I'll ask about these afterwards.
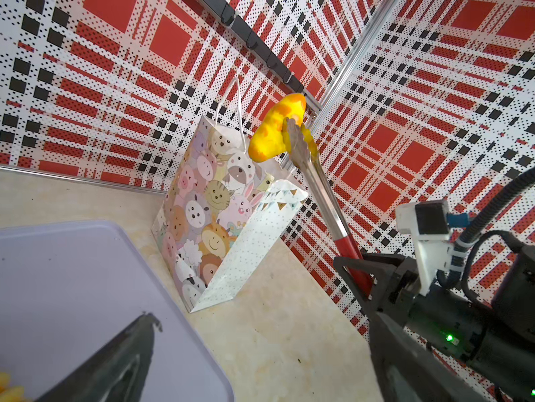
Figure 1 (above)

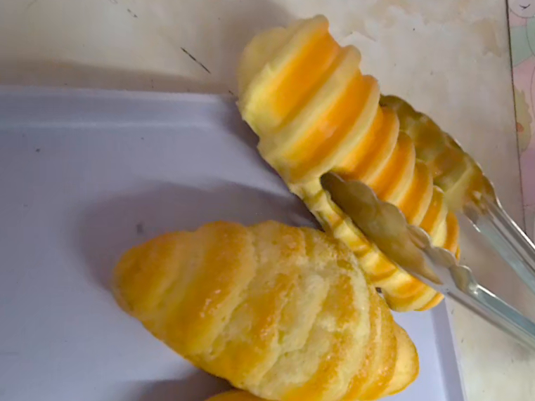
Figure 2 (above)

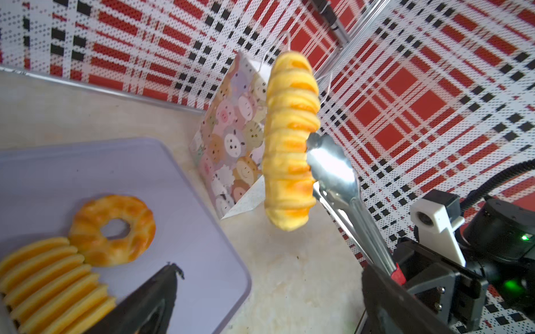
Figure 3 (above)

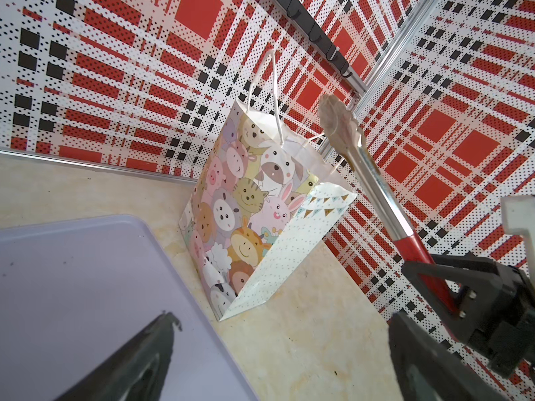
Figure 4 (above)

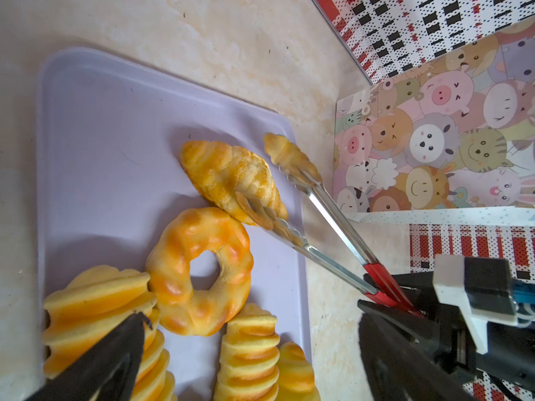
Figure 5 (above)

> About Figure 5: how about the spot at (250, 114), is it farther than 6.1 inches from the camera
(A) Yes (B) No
(A) Yes
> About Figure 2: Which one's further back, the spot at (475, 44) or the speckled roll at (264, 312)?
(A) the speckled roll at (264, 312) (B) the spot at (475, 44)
(B) the spot at (475, 44)
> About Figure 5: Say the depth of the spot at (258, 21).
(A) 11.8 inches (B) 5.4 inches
(A) 11.8 inches
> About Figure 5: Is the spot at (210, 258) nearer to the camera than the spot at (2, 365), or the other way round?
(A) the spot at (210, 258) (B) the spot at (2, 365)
(B) the spot at (2, 365)
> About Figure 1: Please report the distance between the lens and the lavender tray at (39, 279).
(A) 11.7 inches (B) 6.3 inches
(A) 11.7 inches
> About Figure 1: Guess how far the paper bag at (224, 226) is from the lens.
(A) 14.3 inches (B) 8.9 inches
(A) 14.3 inches
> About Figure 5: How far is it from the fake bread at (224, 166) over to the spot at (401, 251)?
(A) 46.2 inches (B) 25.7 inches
(B) 25.7 inches
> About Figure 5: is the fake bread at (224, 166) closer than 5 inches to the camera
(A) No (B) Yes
(A) No
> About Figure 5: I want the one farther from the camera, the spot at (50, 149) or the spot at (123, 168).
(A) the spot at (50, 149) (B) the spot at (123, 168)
(B) the spot at (123, 168)
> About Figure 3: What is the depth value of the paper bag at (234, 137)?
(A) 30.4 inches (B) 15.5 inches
(B) 15.5 inches
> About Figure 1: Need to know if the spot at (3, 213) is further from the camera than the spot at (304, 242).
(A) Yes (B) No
(B) No
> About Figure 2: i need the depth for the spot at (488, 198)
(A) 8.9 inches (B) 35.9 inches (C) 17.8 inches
(A) 8.9 inches
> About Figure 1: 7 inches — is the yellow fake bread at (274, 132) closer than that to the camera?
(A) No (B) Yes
(A) No
